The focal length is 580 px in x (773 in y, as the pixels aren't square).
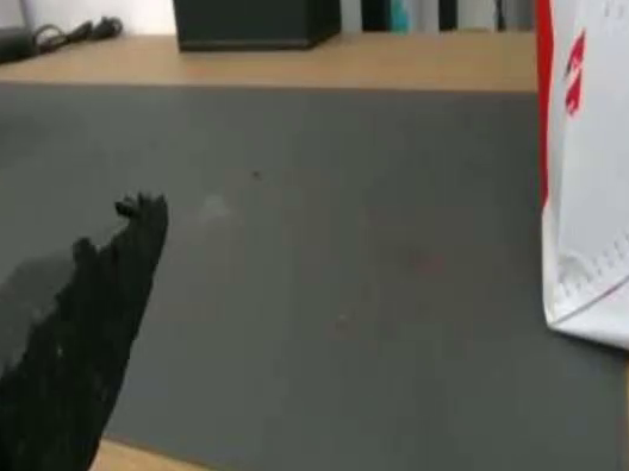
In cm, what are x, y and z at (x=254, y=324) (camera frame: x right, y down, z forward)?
(-2.8, 3.3, 28.5)

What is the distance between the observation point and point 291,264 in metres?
0.33

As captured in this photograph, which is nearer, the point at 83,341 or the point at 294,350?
the point at 83,341

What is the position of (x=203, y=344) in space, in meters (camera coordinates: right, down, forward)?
(-0.051, 0.038, 0.275)

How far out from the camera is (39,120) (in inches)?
23.86

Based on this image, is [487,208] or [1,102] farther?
[1,102]

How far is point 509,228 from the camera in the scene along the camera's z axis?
32.5 cm

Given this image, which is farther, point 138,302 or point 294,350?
point 294,350

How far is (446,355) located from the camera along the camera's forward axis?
9.69 inches

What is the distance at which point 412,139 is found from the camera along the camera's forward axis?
1.508 feet

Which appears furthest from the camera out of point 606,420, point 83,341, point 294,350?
point 294,350

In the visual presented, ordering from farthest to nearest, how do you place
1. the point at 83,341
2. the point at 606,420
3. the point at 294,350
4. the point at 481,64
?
the point at 481,64 → the point at 294,350 → the point at 606,420 → the point at 83,341

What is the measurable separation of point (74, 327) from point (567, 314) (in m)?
0.20

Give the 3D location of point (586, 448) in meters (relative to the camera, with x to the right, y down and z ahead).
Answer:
(0.094, 0.056, 0.192)

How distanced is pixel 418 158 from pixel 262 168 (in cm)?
11.8

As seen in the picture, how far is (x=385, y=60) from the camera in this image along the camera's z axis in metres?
0.68

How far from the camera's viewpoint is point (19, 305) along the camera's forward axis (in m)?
0.09

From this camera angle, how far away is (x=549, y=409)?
0.688 ft

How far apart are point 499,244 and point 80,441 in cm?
26.2

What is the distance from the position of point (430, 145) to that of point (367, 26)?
56.8 cm

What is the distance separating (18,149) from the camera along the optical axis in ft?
1.78

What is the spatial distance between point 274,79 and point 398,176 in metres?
0.29

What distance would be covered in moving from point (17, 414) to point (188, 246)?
277 mm
